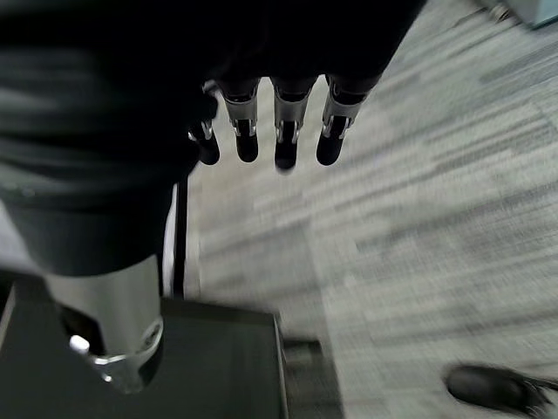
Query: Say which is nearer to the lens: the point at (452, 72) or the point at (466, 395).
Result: The point at (466, 395)
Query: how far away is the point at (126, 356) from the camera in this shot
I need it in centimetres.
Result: 8.8 centimeters
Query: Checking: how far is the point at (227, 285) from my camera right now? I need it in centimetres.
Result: 82.0 centimeters
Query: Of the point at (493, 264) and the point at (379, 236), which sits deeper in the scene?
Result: The point at (379, 236)
